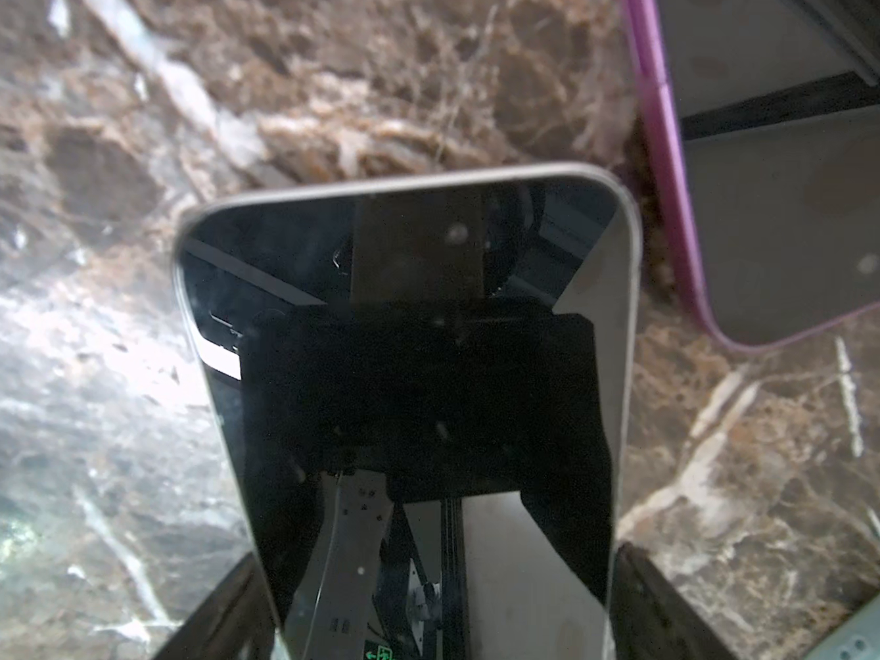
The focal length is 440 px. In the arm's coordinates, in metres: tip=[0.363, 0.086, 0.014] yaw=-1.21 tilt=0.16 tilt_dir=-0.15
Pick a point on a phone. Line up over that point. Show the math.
Phone: pixel (411, 318)
Going straight down, the gripper lands at: (438, 570)
Error right in the picture ≈ -0.005 m
Error up in the picture ≈ 0.053 m
Picture right, in the arm's axes = (cos(yaw), sin(yaw)) = (cos(-1.21), sin(-1.21)) = (0.353, -0.936)
Picture up, in the arm's axes = (-sin(yaw), cos(yaw)) = (0.936, 0.353)
Move = error right × picture right + error up × picture up = -0.005 × (0.353, -0.936) + 0.053 × (0.936, 0.353) = (0.048, 0.023) m
Target = tip + move = (0.363, 0.086) + (0.048, 0.023) = (0.411, 0.109) m
Distance to move = √(0.048² + 0.023²) = 0.053 m
Lined up already (within 0.02 m)? 0.053 ≥ 0.02, so no
